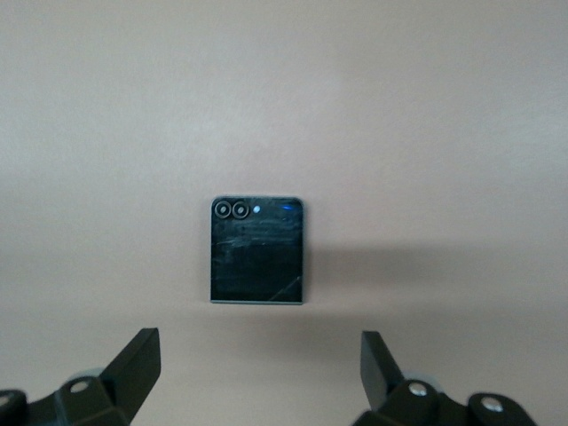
> To point the jaws dead-on at the small square black flip phone, how much should they move horizontally and vertically in the gripper's frame, in cm? Positive means left and up.
1, 2
> how far away is the small square black flip phone from the camera in this shot
Measure in cm.
26
